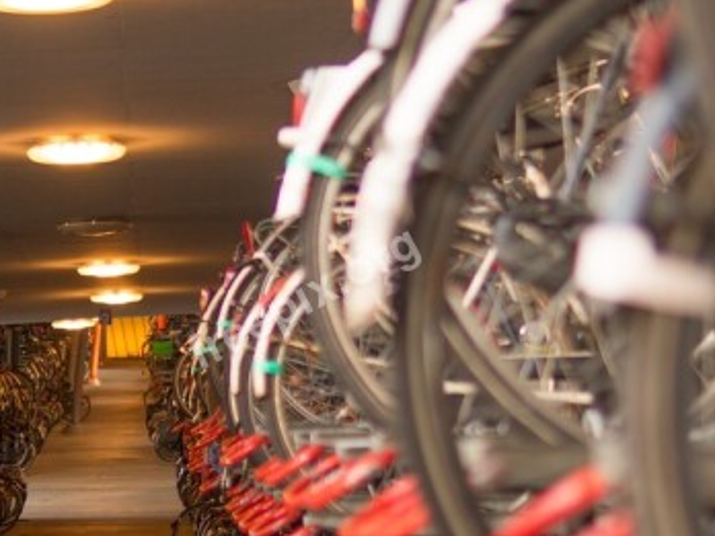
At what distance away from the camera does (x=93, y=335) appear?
5383 centimetres

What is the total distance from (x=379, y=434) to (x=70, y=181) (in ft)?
42.3

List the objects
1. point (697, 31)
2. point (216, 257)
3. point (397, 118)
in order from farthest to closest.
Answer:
point (216, 257)
point (397, 118)
point (697, 31)

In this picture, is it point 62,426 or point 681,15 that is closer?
point 681,15

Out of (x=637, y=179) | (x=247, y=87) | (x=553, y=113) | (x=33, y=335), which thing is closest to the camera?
(x=637, y=179)

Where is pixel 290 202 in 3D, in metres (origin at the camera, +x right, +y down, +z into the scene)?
(-0.11, -0.10, 3.07)

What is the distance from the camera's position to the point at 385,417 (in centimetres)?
286

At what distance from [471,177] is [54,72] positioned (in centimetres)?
942

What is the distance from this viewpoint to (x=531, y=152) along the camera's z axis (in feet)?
10.1

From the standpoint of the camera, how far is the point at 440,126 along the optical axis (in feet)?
6.25

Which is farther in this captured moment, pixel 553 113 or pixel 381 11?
pixel 553 113

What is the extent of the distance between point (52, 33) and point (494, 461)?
8330 millimetres

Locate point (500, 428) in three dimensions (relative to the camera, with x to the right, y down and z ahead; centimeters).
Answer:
(21, 24, 289)

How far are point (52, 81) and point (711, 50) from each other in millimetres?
10574

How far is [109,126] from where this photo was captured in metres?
13.0

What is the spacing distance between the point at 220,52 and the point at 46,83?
4.41 feet

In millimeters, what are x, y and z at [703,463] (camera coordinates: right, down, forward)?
(267, 151, 1495)

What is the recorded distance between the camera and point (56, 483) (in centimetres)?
2766

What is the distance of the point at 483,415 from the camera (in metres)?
2.97

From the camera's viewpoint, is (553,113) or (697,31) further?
(553,113)

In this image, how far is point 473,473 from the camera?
2.04m

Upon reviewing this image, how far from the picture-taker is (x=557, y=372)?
327 cm

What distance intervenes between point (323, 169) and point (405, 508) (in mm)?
695
